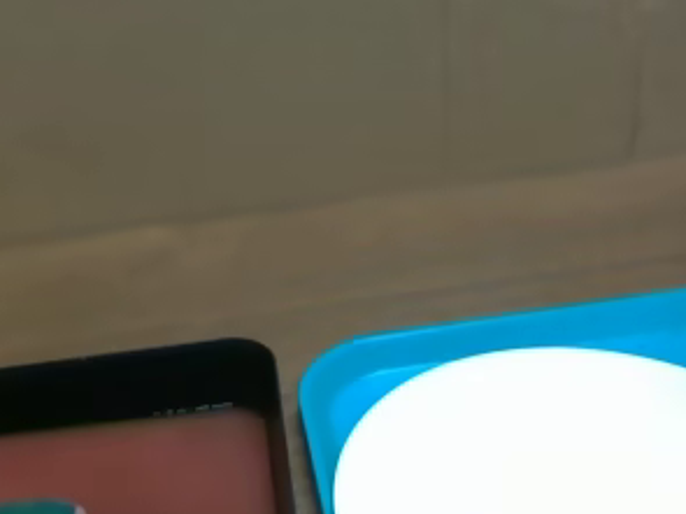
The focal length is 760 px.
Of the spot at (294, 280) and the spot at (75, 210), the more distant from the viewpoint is the spot at (75, 210).
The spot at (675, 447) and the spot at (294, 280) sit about 0.251 metres from each other.
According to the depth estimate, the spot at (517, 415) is 0.354 metres from the camera.
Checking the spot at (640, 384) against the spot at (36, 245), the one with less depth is the spot at (640, 384).
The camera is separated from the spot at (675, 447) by 0.334 metres.
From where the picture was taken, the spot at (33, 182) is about 0.588 metres away.
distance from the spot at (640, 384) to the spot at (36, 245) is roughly 0.455 metres
